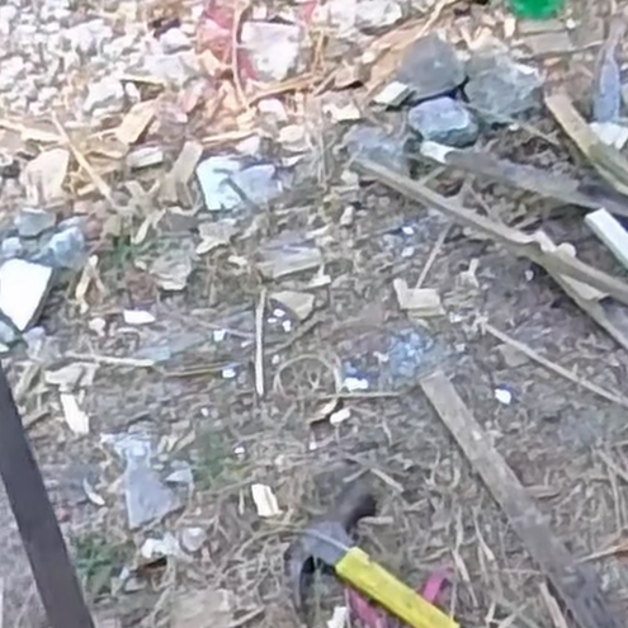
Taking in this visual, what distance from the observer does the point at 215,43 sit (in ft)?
3.438

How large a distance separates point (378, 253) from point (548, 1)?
0.375 metres

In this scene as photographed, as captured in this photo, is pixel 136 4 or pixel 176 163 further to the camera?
pixel 136 4

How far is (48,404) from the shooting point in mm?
802

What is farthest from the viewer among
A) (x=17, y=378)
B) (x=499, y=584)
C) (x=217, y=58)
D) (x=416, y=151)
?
(x=217, y=58)

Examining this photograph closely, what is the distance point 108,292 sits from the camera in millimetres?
860

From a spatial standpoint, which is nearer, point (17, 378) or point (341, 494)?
point (341, 494)

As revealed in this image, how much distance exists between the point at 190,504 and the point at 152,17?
1.918 feet

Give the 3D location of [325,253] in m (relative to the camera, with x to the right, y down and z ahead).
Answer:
(0.010, -0.053, 0.870)

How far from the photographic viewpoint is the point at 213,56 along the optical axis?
1035mm

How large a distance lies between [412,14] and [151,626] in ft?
2.252

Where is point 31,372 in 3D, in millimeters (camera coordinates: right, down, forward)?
(-234, 48, 822)

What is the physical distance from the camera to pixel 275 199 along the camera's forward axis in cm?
92.3

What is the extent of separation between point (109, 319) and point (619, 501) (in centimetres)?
43.8

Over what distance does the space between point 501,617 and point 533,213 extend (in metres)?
0.384

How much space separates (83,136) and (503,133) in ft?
1.317

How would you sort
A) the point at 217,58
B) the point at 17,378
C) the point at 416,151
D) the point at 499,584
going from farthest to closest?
the point at 217,58, the point at 416,151, the point at 17,378, the point at 499,584

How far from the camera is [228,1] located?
1077 mm

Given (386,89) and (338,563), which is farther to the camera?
(386,89)

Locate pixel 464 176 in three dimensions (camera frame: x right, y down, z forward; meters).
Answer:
(0.137, -0.124, 0.901)

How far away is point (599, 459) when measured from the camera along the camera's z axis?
0.709 m

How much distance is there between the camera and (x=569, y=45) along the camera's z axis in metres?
1.037

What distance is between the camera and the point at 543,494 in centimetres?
70.3
